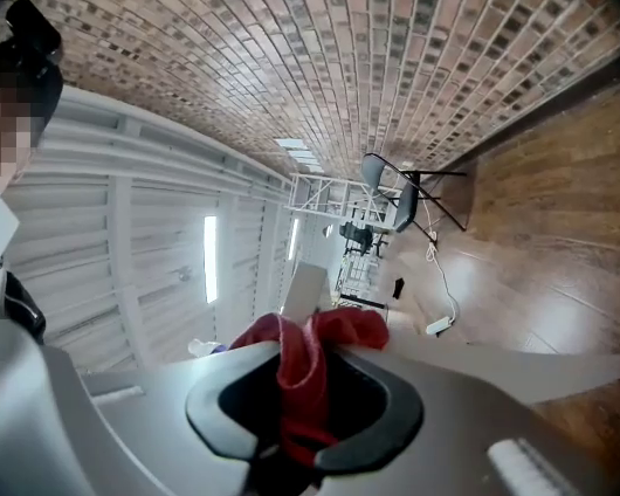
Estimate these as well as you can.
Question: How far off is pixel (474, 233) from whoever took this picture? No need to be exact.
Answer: Approx. 0.8 metres.

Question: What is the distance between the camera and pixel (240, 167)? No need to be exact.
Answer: Approx. 2.6 metres.

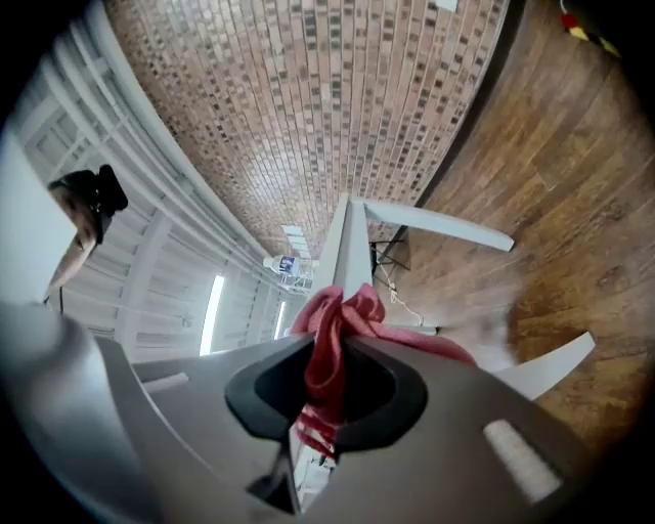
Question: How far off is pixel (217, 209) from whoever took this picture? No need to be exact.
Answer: Approx. 1.9 metres.

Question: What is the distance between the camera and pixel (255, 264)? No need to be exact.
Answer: Approx. 3.2 metres.

